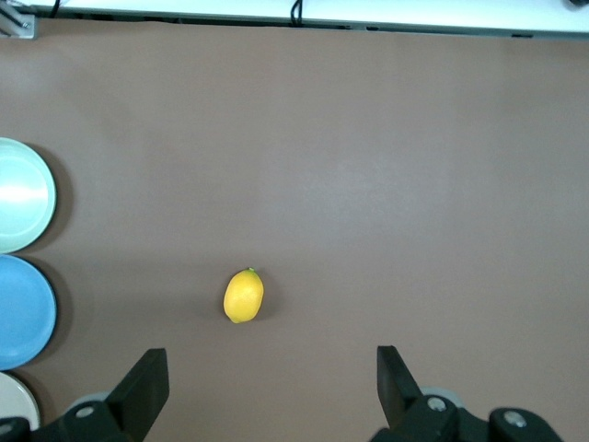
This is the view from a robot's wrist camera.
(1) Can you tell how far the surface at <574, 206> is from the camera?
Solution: 628 mm.
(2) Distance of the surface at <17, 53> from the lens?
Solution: 635 mm.
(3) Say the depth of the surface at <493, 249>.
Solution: 629 mm.
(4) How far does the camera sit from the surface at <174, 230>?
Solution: 633 mm.
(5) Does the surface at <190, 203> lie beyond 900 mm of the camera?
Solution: No.
